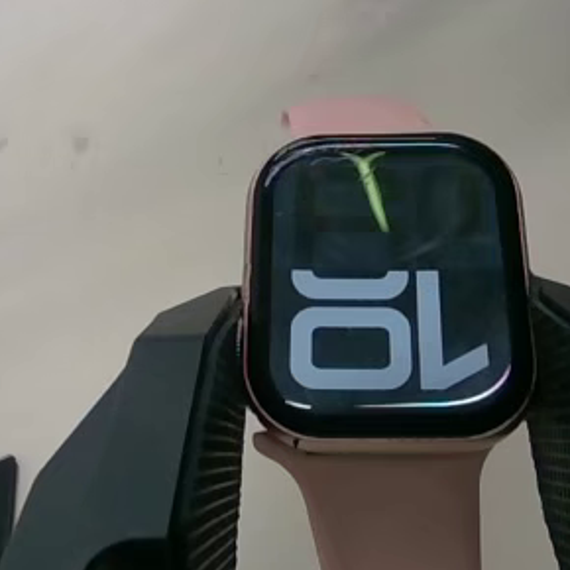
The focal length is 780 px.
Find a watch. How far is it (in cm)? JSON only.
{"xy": [390, 364], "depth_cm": 8.6}
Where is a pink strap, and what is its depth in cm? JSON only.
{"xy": [394, 517], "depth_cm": 8.7}
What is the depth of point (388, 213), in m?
0.095
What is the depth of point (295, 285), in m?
0.092
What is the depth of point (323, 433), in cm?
8.5
